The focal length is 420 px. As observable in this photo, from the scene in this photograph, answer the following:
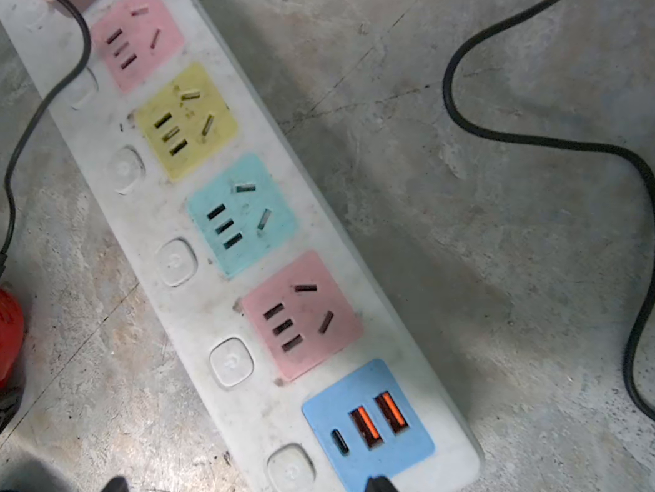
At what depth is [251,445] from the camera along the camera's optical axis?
15.1 centimetres

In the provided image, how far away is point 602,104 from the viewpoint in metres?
0.19

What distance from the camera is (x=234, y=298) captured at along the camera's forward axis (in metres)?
0.16

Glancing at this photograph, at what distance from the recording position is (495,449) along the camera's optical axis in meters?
0.18

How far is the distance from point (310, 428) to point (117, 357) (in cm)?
10.0

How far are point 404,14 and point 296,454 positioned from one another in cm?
17.2

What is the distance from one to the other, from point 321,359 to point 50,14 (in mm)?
176

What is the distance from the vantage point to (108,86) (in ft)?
0.54

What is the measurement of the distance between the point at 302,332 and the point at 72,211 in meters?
0.13

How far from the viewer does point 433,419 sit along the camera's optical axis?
152mm

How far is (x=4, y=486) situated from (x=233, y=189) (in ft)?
0.61

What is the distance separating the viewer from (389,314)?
15.6cm

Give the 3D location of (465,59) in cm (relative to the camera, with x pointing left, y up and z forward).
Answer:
(-5.3, 7.1, 19.0)

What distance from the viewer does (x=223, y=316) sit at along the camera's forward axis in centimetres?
15.6

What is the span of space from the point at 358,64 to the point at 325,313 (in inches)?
4.08

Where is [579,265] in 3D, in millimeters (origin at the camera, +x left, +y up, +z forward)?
(-92, -7, 183)

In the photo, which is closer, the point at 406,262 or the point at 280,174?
the point at 280,174

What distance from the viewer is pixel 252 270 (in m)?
0.16

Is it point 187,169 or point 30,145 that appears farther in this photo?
point 30,145

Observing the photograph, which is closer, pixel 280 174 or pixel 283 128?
pixel 280 174

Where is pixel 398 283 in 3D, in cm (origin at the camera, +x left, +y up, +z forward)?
(-2.8, -1.5, 18.5)
